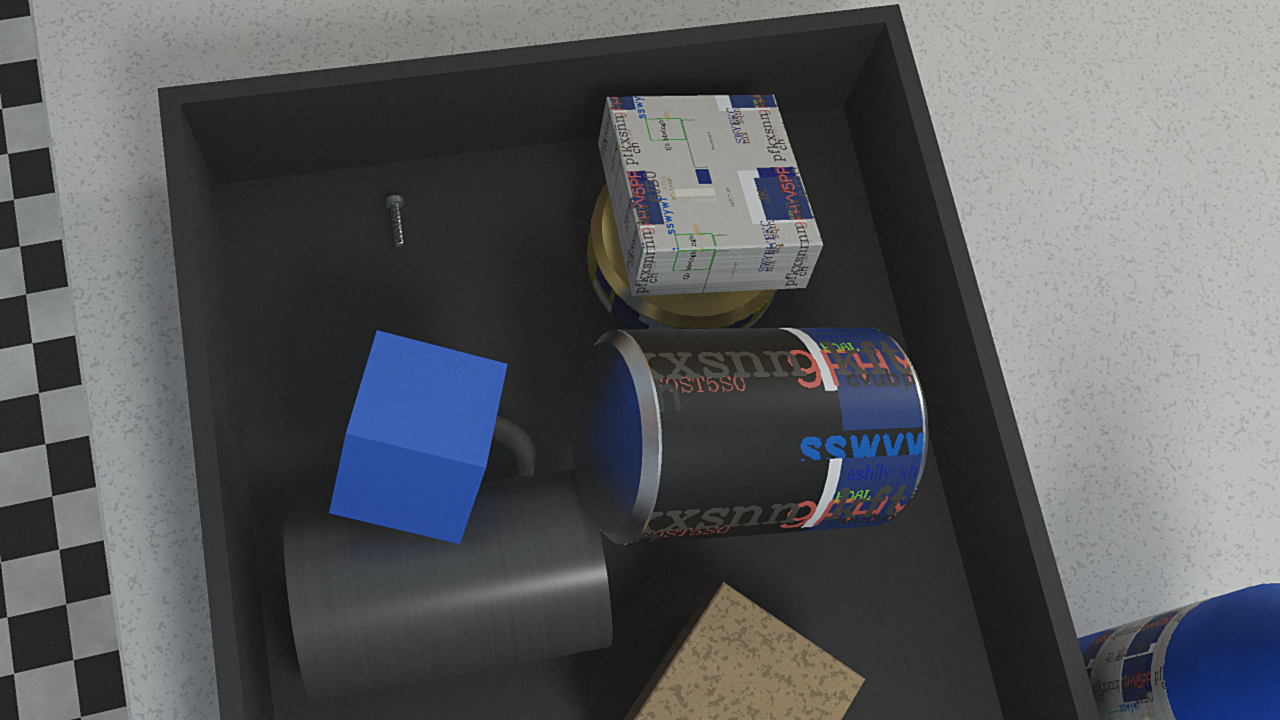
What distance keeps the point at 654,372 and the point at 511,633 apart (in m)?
0.115

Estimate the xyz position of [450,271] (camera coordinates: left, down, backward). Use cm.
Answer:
(8.2, -3.8, -59.4)

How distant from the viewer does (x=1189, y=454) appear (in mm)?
607

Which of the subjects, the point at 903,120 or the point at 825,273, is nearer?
the point at 903,120

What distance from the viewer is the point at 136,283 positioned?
1.907ft

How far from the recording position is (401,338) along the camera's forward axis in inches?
18.97

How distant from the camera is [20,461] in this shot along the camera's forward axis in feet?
4.352

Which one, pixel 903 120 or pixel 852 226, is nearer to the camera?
pixel 903 120

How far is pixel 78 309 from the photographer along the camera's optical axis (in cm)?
57.5

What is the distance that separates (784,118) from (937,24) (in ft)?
0.314

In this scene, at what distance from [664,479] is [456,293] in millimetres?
182

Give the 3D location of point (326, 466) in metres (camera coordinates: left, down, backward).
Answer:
(0.128, 0.043, -0.562)

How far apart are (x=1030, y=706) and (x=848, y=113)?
273 mm

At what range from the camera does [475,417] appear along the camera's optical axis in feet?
1.537

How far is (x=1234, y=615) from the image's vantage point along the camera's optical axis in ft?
1.421

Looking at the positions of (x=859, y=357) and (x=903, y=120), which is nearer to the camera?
(x=859, y=357)

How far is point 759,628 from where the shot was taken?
487 mm
